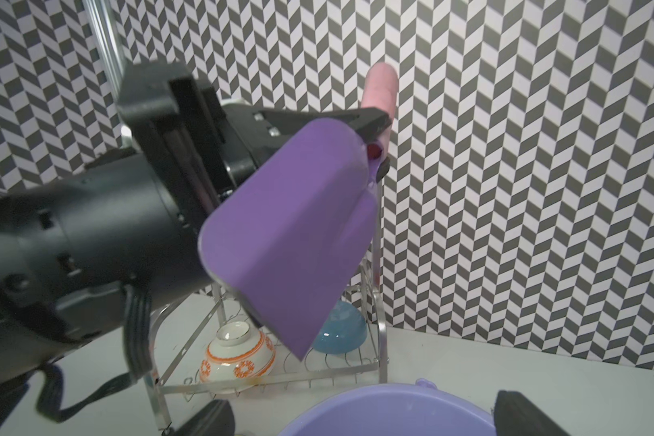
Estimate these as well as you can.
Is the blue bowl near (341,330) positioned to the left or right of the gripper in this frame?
left
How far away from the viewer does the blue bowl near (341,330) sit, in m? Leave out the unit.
0.457
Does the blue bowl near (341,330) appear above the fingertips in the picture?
yes
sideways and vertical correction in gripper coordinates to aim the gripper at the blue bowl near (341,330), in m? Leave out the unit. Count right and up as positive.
-0.013, -0.226
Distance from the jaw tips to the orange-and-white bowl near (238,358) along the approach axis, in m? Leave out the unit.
0.219
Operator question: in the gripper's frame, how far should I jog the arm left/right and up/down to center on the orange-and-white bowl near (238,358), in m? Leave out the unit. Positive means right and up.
-0.159, -0.212
